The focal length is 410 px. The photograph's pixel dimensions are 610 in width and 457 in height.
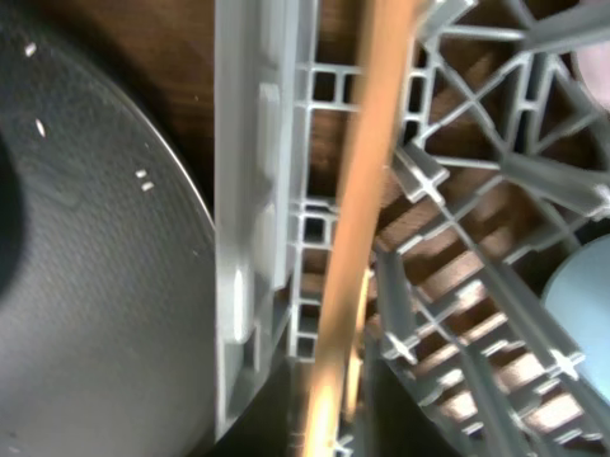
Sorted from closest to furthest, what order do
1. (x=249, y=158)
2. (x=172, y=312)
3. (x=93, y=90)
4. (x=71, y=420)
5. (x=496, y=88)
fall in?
(x=249, y=158) → (x=496, y=88) → (x=93, y=90) → (x=172, y=312) → (x=71, y=420)

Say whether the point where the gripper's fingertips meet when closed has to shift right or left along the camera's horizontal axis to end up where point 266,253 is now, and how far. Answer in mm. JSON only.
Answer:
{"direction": "left", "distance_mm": 20}

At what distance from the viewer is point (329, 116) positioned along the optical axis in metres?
0.199

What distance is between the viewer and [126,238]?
0.768 ft

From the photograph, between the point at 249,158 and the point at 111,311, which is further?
the point at 111,311

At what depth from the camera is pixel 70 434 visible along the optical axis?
0.284 m

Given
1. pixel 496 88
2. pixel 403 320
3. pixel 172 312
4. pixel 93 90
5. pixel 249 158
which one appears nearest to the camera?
pixel 249 158

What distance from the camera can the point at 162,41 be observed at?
0.669 ft

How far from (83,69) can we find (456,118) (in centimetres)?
18.3

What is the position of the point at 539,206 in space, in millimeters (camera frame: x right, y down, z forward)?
(112, -11, 190)

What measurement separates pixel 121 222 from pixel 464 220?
183 millimetres

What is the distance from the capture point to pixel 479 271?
8.02 inches

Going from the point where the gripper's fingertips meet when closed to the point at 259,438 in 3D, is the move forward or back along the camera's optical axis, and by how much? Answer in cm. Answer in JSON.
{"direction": "back", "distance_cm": 3.3}

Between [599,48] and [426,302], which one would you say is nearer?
[599,48]

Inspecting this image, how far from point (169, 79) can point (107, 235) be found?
93mm

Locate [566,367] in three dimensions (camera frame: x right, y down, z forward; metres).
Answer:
(0.084, 0.045, 0.127)

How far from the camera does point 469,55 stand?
0.585 feet

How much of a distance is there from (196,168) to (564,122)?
178 mm

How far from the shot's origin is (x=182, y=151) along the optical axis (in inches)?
8.50

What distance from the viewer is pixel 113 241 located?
0.775ft

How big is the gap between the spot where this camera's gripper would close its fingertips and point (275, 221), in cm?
7.5

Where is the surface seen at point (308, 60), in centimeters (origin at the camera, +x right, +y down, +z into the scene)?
(0.2, -7.2, 17.5)

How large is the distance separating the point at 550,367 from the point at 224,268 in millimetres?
109

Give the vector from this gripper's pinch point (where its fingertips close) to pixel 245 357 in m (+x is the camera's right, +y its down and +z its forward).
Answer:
(-0.027, 0.011, 0.053)

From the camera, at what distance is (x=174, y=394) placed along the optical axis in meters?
0.264

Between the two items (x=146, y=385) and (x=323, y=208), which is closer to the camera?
(x=323, y=208)

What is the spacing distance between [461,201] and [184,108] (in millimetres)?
144
